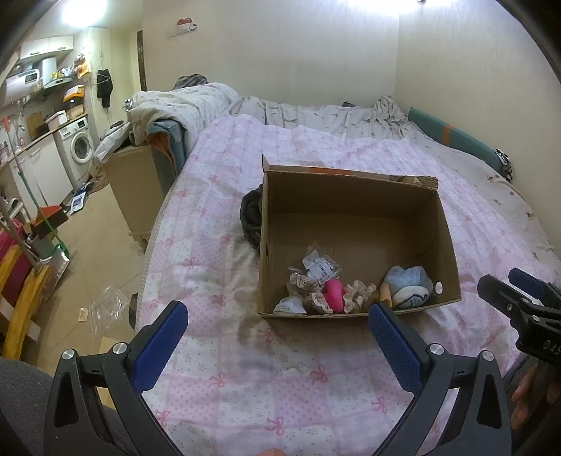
Distance of the spot at pixel (284, 382) from the lens in cm?
=> 22.0
Which sits in front relative to the camera, the spot at pixel (232, 217) or the spot at pixel (290, 136)?
=> spot at pixel (232, 217)
So how far away from us is the spot at pixel (244, 406) in this picture in cm?
=> 19.3
I want to know how far the spot at pixel (244, 406) is from the spot at pixel (290, 136). I need it in cm.
=> 90.8
hey which is further back, the spot at pixel (436, 258) or the spot at pixel (338, 99)
=> spot at pixel (338, 99)
Could you tell me how far apart the spot at pixel (436, 258) and the spot at pixel (132, 288) really are in cm?
=> 114.8
From the camera, how far is the spot at pixel (132, 288) in cm?
=> 86.1
